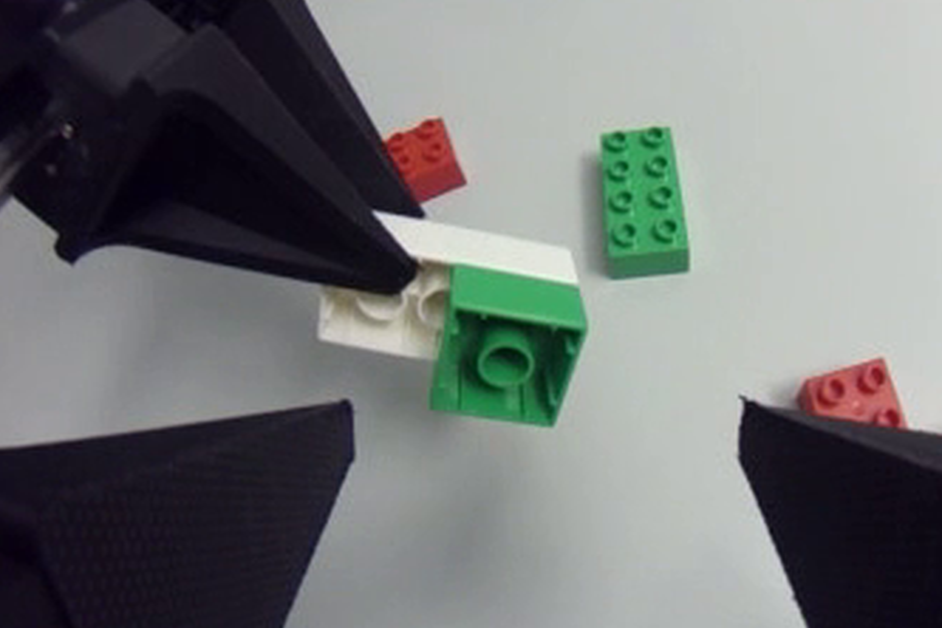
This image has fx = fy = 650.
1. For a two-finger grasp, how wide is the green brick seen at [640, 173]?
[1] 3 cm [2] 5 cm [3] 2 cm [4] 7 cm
1
